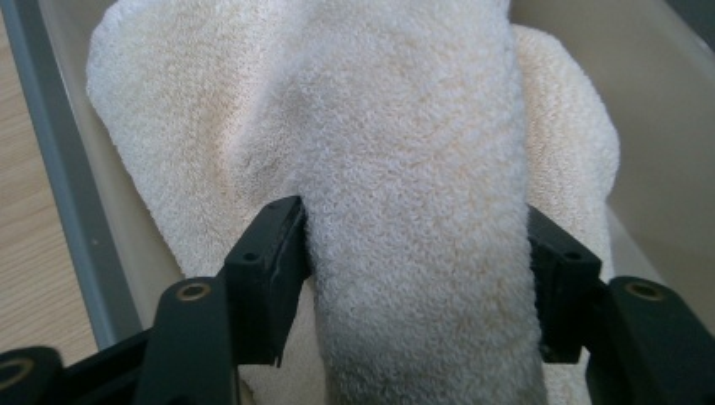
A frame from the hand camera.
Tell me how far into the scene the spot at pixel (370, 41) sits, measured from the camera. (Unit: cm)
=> 8.9
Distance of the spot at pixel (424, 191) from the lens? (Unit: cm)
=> 7.4
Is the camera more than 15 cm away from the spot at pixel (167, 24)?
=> No.
